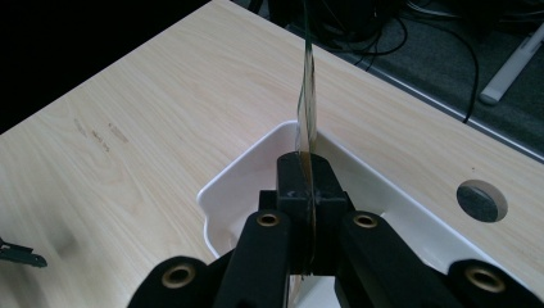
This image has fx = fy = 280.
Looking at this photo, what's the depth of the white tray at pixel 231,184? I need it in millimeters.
269 mm

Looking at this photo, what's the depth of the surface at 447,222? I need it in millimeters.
294 mm

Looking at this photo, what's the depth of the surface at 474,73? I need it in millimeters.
1205 mm

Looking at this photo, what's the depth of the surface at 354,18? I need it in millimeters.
1278 mm

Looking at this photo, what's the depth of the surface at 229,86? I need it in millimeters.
421 mm

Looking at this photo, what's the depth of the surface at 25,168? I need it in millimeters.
383 mm

